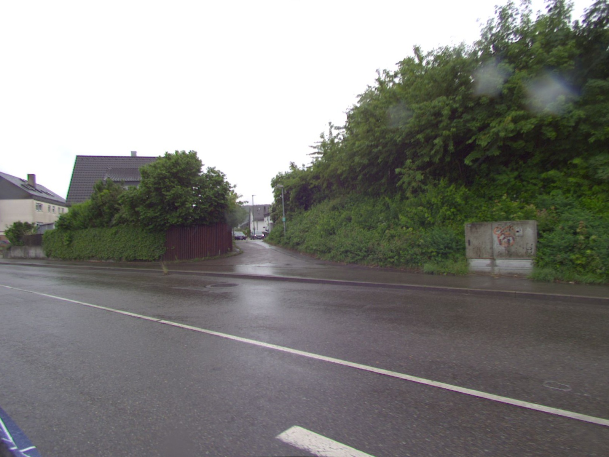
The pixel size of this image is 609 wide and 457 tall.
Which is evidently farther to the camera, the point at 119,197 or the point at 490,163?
the point at 119,197

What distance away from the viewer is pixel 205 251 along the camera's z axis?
19393mm

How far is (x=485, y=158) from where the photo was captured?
1457cm

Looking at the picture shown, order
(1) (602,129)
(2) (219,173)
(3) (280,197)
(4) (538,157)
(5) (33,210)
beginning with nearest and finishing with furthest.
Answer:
(1) (602,129) → (4) (538,157) → (2) (219,173) → (3) (280,197) → (5) (33,210)

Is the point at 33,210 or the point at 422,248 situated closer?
the point at 422,248

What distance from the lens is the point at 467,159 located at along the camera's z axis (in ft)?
47.7

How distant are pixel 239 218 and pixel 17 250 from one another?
67.5 feet

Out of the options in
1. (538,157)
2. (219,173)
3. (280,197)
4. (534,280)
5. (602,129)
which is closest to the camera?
(534,280)

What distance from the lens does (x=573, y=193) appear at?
40.2 feet

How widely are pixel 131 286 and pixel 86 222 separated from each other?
5563mm

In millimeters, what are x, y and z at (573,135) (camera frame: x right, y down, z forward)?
(8651, -2905, 12369)

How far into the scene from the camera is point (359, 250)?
1494 cm

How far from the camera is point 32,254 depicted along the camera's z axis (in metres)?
27.3

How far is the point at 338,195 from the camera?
74.4ft

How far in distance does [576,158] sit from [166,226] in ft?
55.1

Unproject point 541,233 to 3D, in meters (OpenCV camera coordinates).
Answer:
(7.05, 0.14, 11.45)

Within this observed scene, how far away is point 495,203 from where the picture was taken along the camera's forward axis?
13.4 m

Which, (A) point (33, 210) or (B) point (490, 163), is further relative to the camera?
(A) point (33, 210)

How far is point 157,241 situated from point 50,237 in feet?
35.8

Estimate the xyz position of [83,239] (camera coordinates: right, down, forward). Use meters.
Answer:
(-13.02, 0.64, 22.18)

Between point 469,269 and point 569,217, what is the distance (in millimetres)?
3067

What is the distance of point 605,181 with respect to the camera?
12.2 m

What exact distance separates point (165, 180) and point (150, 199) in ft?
4.80
